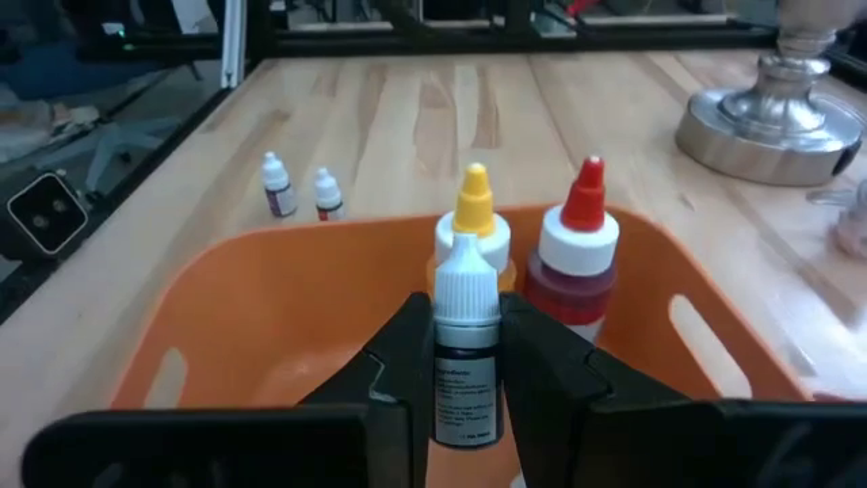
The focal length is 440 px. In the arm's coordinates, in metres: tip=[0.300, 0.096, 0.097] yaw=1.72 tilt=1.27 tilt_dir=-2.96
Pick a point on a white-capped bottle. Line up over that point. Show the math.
White-capped bottle: at (468, 399)
Spot straight below the gripper: (474, 317)
Gap right in the image ≈ -0.003 m
Gap up in the image ≈ -0.021 m
Image right, in the arm's axes = (cos(yaw), sin(yaw)) = (cos(1.72), sin(1.72)) = (-0.149, 0.989)
Image up, in the arm's axes = (-sin(yaw), cos(yaw)) = (-0.989, -0.149)
Move = gap right · image right + gap up · image up = -0.003 · (-0.149, 0.989) + (-0.021) · (-0.989, -0.149) = (0.021, 0.000) m
Goal = tip + move = (0.300, 0.096) + (0.021, 0.000) = (0.321, 0.096) m
Distance to move = √(0.021² + 0.000²) = 0.021 m
Lined up already (within 0.02 m)? 0.021 ≥ 0.02, so no
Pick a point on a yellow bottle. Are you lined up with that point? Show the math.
Yellow bottle: at (474, 218)
Spot straight below the gripper: (474, 317)
Gap right in the image ≈ 0.003 m
Gap up in the image ≈ 0.049 m
Image right, in the arm's axes = (cos(yaw), sin(yaw)) = (cos(1.72), sin(1.72)) = (-0.149, 0.989)
Image up, in the arm's axes = (-sin(yaw), cos(yaw)) = (-0.989, -0.149)
Move = gap right · image right + gap up · image up = 0.003 · (-0.149, 0.989) + 0.049 · (-0.989, -0.149) = (-0.049, -0.004) m
Goal = tip + move = (0.300, 0.096) + (-0.049, -0.004) = (0.251, 0.092) m
Distance to move = √((-0.049)² + (-0.004)²) = 0.049 m
Lined up (within 0.02 m)? 0.049 ≥ 0.02, so no
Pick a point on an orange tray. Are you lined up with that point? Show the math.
Orange tray: at (251, 327)
Spot straight below the gripper: (474, 317)
Gap right in the image ≈ -0.102 m
Gap up in the image ≈ 0.063 m, ignoring height (the point only appears below the landing spot because of the viewpoint)
Image right, in the arm's axes = (cos(yaw), sin(yaw)) = (cos(1.72), sin(1.72)) = (-0.149, 0.989)
Image up, in the arm's axes = (-sin(yaw), cos(yaw)) = (-0.989, -0.149)
Move = gap right · image right + gap up · image up = -0.102 · (-0.149, 0.989) + 0.063 · (-0.989, -0.149) = (-0.047, -0.110) m
Goal = tip + move = (0.300, 0.096) + (-0.047, -0.110) = (0.253, -0.014) m
Distance to move = √((-0.047)² + (-0.110)²) = 0.120 m
Lined up (within 0.02 m)? 0.120 ≥ 0.02, so no
